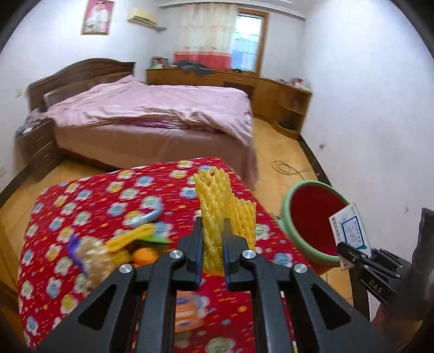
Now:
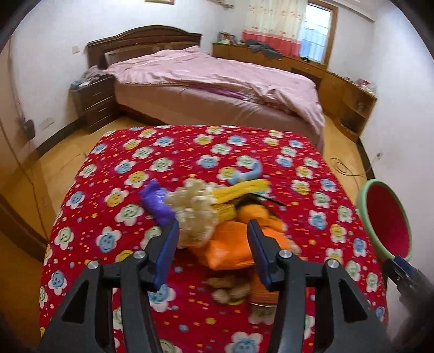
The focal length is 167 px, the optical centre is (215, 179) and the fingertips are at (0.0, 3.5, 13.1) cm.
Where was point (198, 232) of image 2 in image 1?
[99, 277]
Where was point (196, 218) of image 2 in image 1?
[93, 267]
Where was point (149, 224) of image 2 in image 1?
[77, 272]
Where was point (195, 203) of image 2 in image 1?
[90, 256]
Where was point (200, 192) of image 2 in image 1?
[93, 246]
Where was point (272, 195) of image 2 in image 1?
[173, 232]
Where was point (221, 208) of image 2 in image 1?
[117, 254]
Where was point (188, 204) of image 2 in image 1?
[88, 256]
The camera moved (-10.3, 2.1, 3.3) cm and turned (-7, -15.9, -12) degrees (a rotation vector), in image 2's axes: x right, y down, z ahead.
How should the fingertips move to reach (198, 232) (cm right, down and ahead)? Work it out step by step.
Match in image 1: (99, 277)
Lens distortion: too large to triangulate
Estimated depth ≈ 16.2 cm
Right of the camera ≈ -1.7 cm
Down from the camera ≈ 5.3 cm
From the fingertips = (right, down, depth) - fingertips = (-1.7, 5.3, 16.2) - (0.0, 3.5, 13.1) = (-1.7, 1.8, 3.1) cm
Would closing now pinch that exact spot? no
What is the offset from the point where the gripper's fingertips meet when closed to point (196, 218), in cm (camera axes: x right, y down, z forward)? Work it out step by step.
Match in image 1: (93, 267)
Lens distortion: too large to triangulate
Estimated depth ≈ 16.1 cm
Right of the camera = (x - centre x) × depth / focal length = (196 - 215) × 16.1 / 167 = -1.8 cm
Down from the camera = (y - centre y) × depth / focal length = (218 - 179) × 16.1 / 167 = 3.8 cm
From the fingertips = (right, down, depth) - fingertips = (-1.8, 3.8, 16.1) - (0.0, 3.5, 13.1) = (-1.8, 0.3, 3.0) cm
Would closing now pinch that exact spot? no
